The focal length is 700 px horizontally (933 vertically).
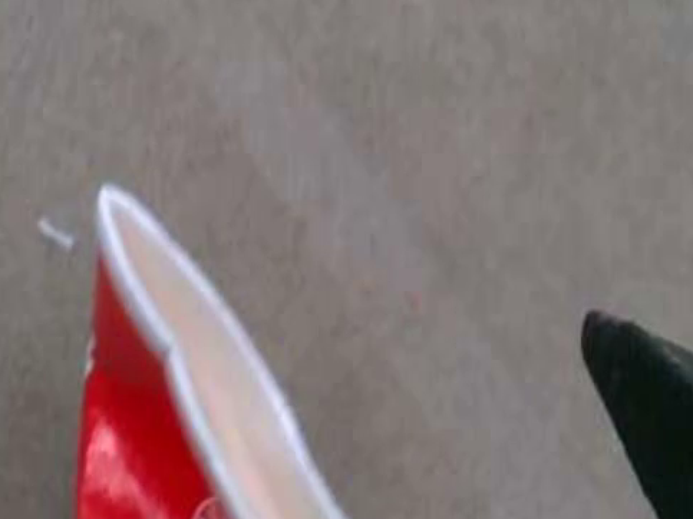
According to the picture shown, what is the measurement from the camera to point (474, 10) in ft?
1.336

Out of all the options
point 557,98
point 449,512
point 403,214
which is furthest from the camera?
point 557,98

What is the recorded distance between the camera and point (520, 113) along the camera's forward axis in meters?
0.409

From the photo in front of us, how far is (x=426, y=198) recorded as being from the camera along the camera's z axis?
13.98 inches

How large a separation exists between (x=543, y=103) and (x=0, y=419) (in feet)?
1.041

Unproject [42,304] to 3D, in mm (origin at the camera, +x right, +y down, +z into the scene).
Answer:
(-109, 12, 237)

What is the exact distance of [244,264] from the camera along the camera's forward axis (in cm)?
28.6

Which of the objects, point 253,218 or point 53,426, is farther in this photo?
point 253,218

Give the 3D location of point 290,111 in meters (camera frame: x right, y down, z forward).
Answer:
(-0.028, -0.053, 0.341)

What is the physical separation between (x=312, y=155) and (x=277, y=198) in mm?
30

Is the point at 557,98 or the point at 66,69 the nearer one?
the point at 66,69

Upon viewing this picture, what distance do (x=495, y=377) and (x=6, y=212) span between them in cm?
21.1

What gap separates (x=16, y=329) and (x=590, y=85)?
337 mm

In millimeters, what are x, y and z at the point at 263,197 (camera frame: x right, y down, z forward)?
(-37, -20, 309)

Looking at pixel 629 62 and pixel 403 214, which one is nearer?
pixel 403 214

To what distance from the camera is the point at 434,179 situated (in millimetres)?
363

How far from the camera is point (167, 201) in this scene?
28.4cm

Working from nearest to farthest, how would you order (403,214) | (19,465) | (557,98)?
(19,465)
(403,214)
(557,98)

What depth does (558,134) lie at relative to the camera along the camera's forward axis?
0.418m

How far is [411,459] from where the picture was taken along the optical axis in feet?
0.914

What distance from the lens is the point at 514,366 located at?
32.9 cm

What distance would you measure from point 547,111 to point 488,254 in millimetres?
96

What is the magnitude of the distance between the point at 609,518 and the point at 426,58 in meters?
0.192
